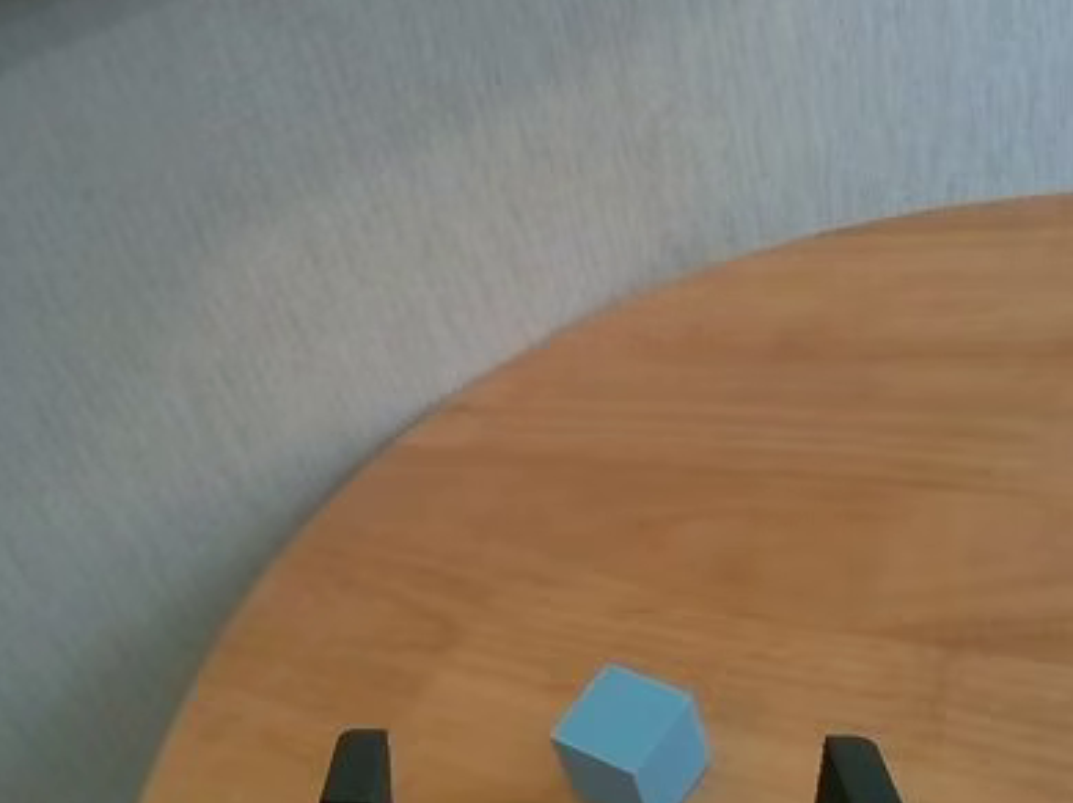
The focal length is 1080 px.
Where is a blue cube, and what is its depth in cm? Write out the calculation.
Pixel: (634, 743)
Edges: (571, 708), (694, 782)
Size in pixels = √((694 − 571)² + (782 − 708)²) = 144 px
Physical size ≈ 4.1 cm
Distance = focal length × physical size ÷ size in pixels = 1080 × 4.1 ÷ 144 = 30.8 cm
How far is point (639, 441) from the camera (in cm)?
46.2
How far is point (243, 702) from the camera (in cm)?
40.1
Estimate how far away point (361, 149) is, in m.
0.471
